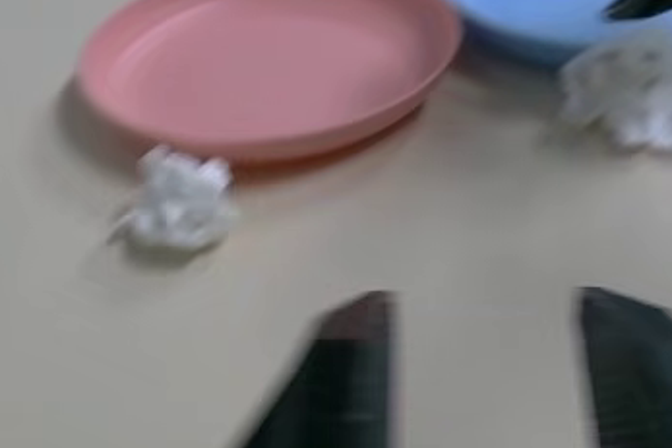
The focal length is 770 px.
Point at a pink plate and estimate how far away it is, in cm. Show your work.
Location: (274, 61)
Edge pixels: (82, 61), (450, 61)
Size in the image = 450 - 82 = 368 px
True size ≈ 18.3 cm
Distance from the camera = focal length × true size / size in the image = 770 × 18.3 / 368 = 38.3 cm
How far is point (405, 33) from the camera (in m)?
0.414
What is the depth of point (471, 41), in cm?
42.1
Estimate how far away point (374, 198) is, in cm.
32.3
